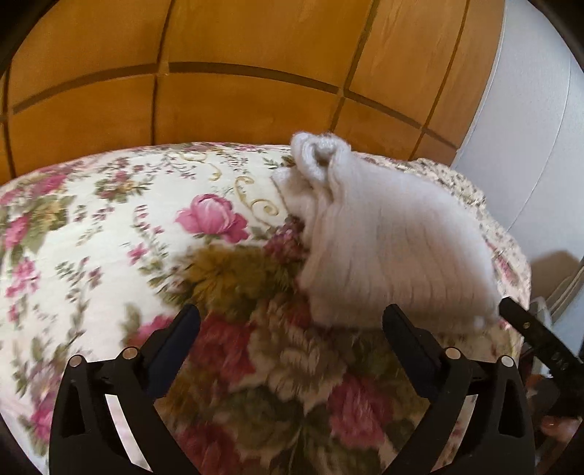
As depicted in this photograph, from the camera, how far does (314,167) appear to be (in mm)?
157

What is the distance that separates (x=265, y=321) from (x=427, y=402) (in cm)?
13.9

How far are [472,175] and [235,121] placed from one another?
102.4 centimetres

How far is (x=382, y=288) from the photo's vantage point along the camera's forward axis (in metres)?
0.125

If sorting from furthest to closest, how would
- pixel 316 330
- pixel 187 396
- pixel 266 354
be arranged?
pixel 316 330, pixel 266 354, pixel 187 396

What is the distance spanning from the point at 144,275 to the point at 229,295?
66 millimetres

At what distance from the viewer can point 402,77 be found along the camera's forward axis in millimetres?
431

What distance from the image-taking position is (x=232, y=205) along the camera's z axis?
8.64 inches

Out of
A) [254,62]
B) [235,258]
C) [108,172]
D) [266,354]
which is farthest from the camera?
[254,62]

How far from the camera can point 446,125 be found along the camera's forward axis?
2.088 ft

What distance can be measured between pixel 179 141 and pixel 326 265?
395mm

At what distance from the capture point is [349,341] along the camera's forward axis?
0.143 meters

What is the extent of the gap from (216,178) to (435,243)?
234 mm

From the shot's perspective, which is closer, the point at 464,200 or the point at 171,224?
the point at 171,224

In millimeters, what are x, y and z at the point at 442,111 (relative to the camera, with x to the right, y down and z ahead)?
(542, -473, 572)

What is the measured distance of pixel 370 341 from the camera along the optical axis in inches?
5.77

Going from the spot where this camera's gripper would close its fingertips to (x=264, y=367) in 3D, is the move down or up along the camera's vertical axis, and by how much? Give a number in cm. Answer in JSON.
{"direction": "down", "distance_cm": 3.7}

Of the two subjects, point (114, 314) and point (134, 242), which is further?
point (134, 242)

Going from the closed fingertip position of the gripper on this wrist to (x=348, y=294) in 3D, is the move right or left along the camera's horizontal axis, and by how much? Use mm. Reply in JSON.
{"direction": "right", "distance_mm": 31}

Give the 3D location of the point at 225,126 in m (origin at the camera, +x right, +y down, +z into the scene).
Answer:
(-0.131, -0.226, 0.385)

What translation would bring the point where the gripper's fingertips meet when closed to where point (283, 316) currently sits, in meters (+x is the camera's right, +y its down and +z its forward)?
(-0.006, 0.015, 0.015)

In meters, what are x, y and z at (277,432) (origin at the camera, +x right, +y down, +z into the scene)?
(-0.008, 0.101, 0.088)

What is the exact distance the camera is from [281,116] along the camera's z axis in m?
0.418

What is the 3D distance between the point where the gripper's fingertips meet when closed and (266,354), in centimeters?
3.6

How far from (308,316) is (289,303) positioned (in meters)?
0.016

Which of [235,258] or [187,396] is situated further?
[235,258]

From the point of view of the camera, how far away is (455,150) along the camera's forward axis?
0.780 metres
